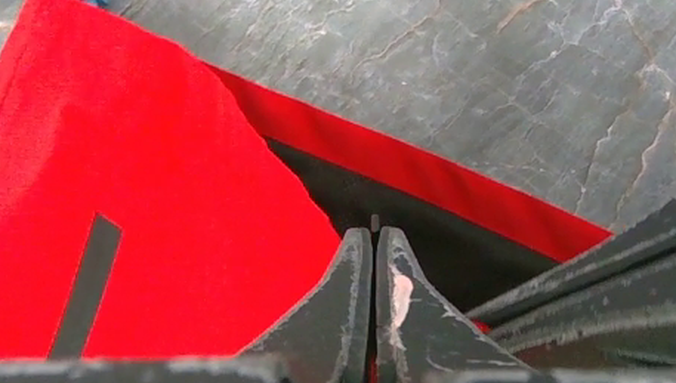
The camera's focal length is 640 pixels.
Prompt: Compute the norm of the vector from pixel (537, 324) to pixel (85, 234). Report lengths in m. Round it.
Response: It comes to 0.24 m.

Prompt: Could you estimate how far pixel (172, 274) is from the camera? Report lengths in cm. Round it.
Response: It's 31 cm away.

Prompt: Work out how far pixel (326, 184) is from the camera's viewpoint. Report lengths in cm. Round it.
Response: Close to 32 cm.

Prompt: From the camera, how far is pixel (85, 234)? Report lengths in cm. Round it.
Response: Roughly 31 cm.

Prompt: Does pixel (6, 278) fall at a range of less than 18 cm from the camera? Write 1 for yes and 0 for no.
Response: 0

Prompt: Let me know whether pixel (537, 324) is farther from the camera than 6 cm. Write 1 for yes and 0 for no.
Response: 1

